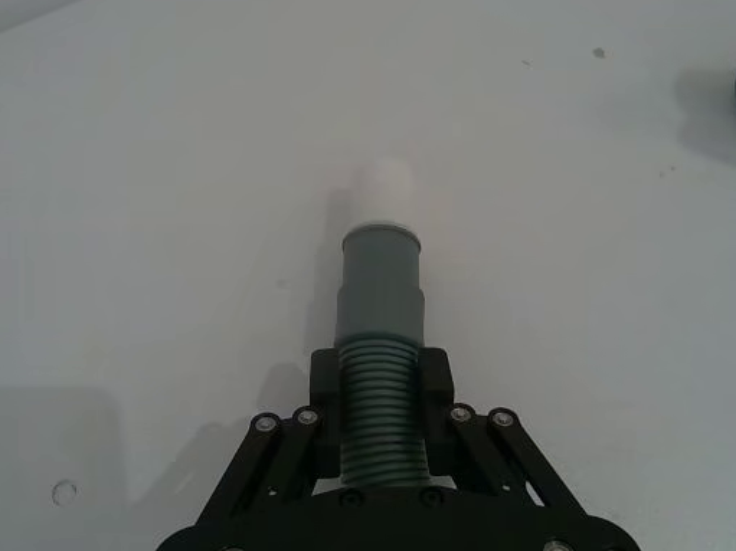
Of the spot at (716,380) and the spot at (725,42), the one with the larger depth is the spot at (725,42).
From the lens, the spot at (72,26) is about 30 centimeters away.
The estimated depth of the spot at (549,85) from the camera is 25 centimeters.
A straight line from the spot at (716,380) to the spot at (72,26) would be 34 centimeters long.
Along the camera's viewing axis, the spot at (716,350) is 19 centimeters out.
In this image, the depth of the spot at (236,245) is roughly 22 centimeters.
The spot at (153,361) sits 20 centimeters from the camera.
